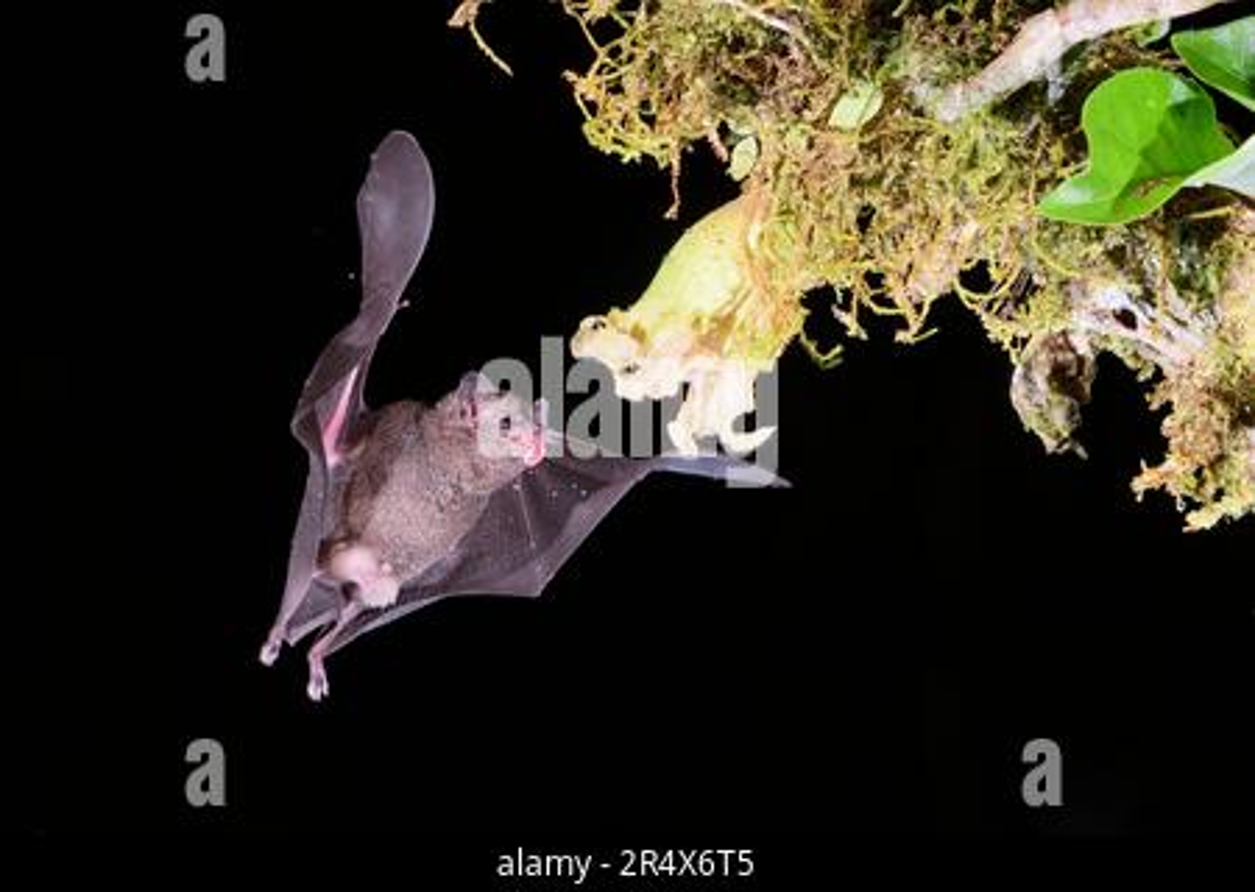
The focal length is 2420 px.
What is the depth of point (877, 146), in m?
0.553
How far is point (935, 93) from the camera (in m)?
0.543
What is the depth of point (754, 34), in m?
0.550
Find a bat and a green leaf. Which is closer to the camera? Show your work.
Bat: at (430, 466), depth ~ 61.3 cm
Green leaf: at (1139, 149), depth ~ 52.0 cm
Depths: 52.0 < 61.3
Closer to the camera: green leaf
